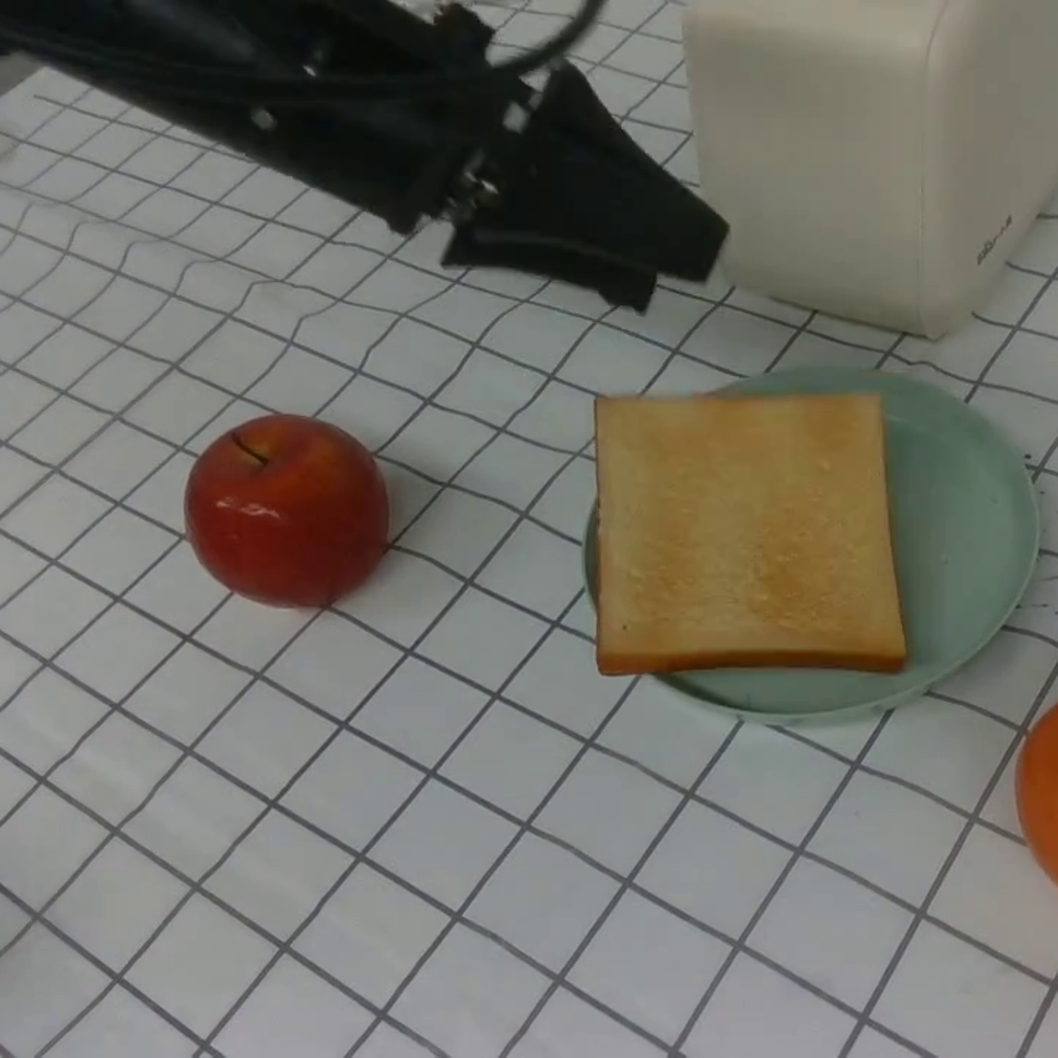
### Judging by the photo, is the plate at <963, 501> more to the left or more to the right than the toast? Format: JSON
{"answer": "right"}

### Would the gripper, opening to 6.7 cm, be too small for the toast? Format: JSON
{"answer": true}

